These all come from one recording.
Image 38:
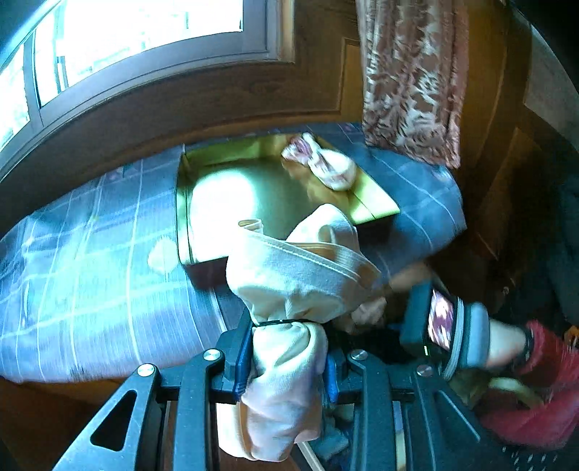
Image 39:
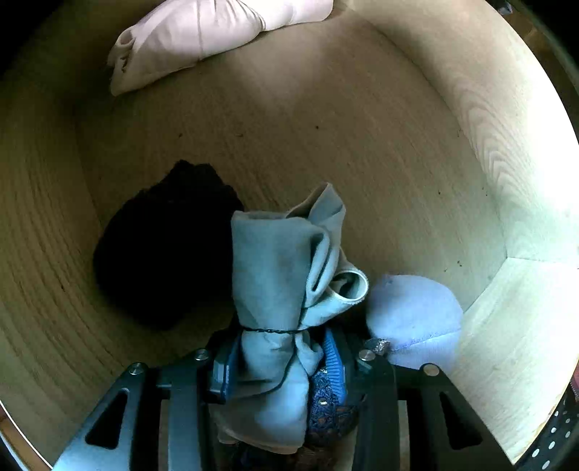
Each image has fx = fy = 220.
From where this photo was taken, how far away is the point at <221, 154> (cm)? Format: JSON {"estimate_cm": 15.5}
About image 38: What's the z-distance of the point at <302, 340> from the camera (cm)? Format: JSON {"estimate_cm": 8.4}
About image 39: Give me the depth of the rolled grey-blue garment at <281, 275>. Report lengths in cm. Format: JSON {"estimate_cm": 7.8}
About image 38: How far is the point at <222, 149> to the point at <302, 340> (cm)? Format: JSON {"estimate_cm": 42.8}
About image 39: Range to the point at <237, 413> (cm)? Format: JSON {"estimate_cm": 8.0}
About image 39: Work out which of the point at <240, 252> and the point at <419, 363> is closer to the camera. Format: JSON {"estimate": "point at <240, 252>"}
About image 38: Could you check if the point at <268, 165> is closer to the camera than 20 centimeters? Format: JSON {"estimate": false}
